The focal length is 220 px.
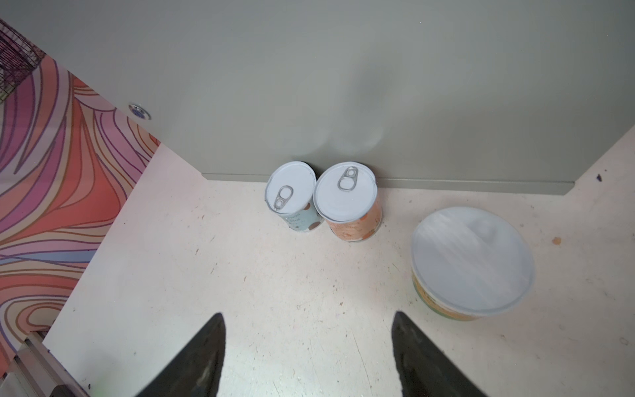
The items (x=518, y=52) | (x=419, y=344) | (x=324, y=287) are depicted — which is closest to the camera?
(x=419, y=344)

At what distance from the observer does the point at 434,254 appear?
0.566ft

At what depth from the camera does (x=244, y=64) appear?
198mm

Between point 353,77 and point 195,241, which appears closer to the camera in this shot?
point 353,77

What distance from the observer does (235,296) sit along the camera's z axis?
324 mm

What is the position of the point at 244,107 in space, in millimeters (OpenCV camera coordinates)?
(-67, -94, 249)

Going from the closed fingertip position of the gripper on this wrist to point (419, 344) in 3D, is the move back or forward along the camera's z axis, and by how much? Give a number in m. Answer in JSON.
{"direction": "back", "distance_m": 0.022}

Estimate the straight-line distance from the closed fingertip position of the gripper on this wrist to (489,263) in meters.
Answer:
0.143

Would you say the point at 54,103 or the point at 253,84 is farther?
the point at 54,103

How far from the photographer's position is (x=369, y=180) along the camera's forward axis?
0.822 feet

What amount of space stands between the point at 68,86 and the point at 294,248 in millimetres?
652

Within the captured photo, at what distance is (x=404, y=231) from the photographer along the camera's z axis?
270mm

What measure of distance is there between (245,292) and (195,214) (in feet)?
0.666

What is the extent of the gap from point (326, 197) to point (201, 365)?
206mm

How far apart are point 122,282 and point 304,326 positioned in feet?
1.309

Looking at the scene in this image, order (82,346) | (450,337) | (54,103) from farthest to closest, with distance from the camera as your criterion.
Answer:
1. (54,103)
2. (82,346)
3. (450,337)

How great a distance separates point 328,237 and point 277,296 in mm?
100

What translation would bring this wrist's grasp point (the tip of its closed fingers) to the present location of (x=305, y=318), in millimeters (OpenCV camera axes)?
(3, 87, 177)

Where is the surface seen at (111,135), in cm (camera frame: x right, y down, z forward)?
(-51.6, -15.7, 59.8)

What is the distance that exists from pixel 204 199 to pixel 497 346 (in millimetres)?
468

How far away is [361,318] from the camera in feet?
0.813

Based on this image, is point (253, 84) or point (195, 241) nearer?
point (253, 84)

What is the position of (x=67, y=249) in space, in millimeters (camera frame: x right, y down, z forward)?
(-571, 117, 536)

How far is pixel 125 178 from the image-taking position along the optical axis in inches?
24.80

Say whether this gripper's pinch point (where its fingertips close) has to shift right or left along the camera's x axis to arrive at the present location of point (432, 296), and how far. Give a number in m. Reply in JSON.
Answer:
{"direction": "right", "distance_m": 0.095}

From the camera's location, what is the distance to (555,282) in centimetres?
20.0

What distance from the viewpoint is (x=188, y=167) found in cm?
52.6
